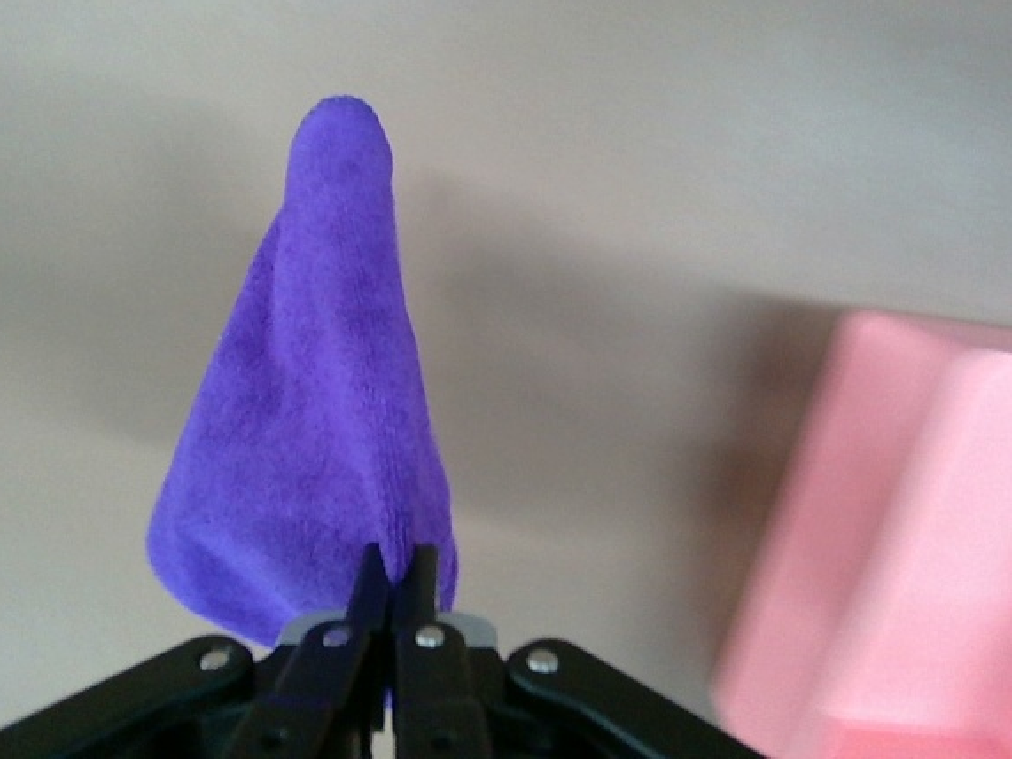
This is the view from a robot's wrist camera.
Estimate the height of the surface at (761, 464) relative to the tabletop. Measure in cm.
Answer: 0.0
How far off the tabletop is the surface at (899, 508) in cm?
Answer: 9.1
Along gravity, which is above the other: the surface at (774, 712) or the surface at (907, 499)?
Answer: surface at (907, 499)
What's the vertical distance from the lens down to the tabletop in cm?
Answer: 36.9
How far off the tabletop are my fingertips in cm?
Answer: 23.3
